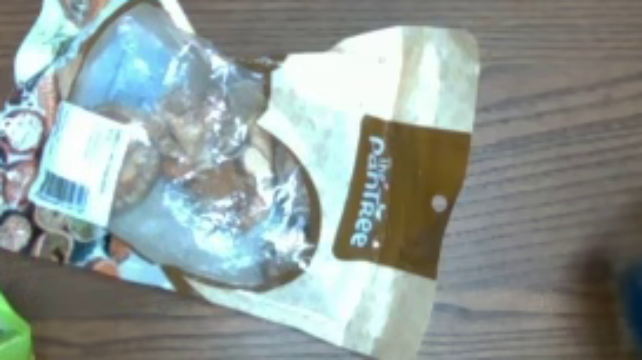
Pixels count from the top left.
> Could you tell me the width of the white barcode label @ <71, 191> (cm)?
My estimate is 3.4 cm.
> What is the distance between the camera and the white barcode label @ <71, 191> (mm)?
343 mm from the camera.
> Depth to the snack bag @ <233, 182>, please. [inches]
Maybe 14.0 in.
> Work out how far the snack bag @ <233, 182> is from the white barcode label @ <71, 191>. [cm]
About 7.3 cm, straight-line.
